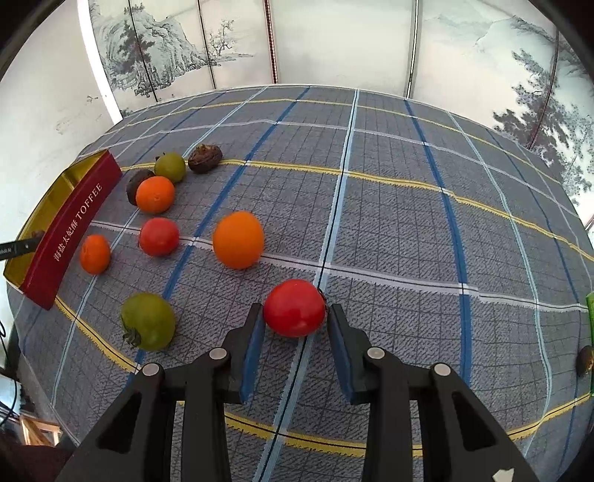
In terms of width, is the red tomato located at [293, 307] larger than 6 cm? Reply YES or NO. NO
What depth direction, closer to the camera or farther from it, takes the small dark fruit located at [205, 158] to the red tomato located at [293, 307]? Closer
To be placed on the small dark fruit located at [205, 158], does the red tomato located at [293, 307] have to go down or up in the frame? Up
